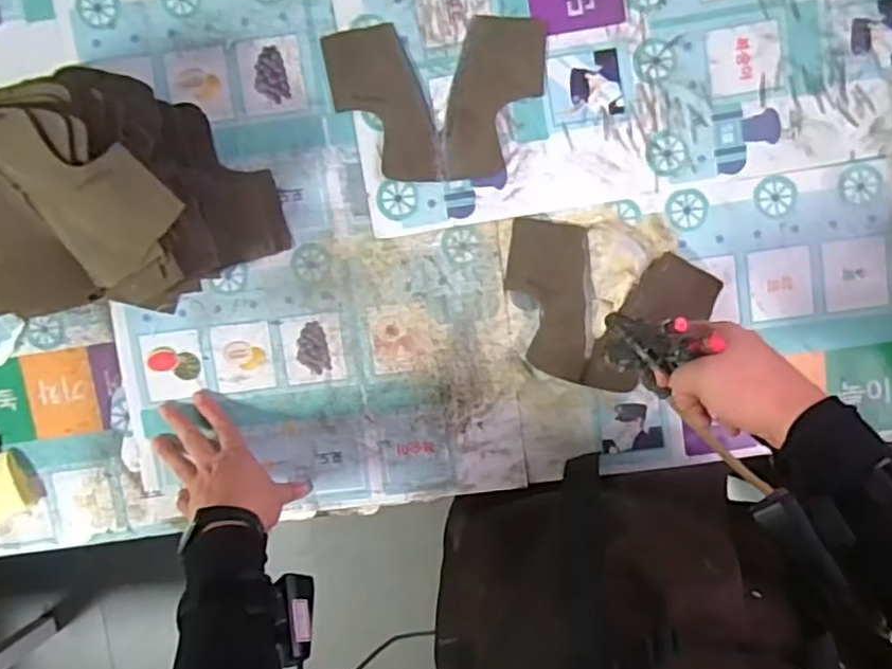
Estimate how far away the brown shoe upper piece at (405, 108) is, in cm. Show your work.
Edge pixels: (329, 87), (544, 87)
Real size: about 19.5 cm
Apparent size = 544 - 329 = 215 px
Focal length: about 680 px
Distance = focal length * real size / apparent size = 680 * 19.5 / 215 = 61.7 cm
